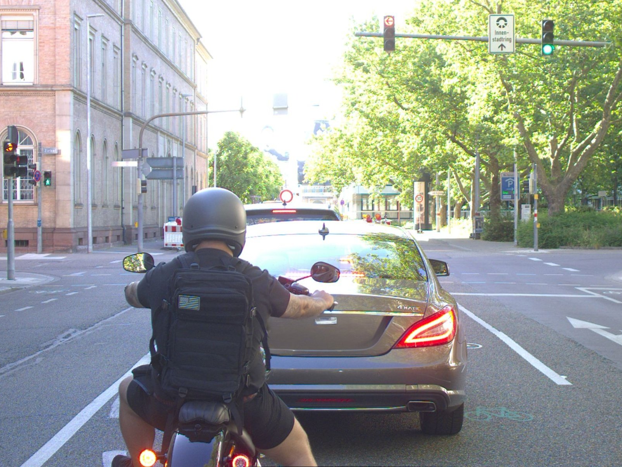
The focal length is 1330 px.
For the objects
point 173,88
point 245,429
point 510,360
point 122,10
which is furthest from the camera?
point 173,88

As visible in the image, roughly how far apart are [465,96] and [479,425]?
60444 millimetres

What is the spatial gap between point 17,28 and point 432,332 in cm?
4292

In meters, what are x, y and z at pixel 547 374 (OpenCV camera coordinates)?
(2.22, 1.32, 12.50)

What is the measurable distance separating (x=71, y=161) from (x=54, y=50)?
4044 millimetres

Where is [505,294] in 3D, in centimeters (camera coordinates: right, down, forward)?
(365, 113, 2499)

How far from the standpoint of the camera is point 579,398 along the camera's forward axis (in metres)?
11.0

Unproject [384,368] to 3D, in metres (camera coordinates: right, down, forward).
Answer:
(0.44, 0.80, 7.96)

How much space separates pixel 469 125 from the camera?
2737 inches

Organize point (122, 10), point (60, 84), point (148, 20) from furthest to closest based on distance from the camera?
1. point (148, 20)
2. point (122, 10)
3. point (60, 84)

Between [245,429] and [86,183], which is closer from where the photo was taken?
[245,429]

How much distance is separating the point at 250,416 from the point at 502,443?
4.06m

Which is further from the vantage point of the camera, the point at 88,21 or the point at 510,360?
the point at 88,21

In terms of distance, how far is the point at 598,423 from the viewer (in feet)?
31.8

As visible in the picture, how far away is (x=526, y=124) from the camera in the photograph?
56.0 meters

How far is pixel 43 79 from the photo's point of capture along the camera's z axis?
48.9m

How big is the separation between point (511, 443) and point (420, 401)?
118cm

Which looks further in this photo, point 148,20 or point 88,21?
point 148,20

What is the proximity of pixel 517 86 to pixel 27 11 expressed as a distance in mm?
19987

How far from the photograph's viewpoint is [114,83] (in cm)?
5669

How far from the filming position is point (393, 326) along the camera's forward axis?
8025 millimetres

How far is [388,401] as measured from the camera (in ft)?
25.8

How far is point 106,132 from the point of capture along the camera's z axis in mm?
53458
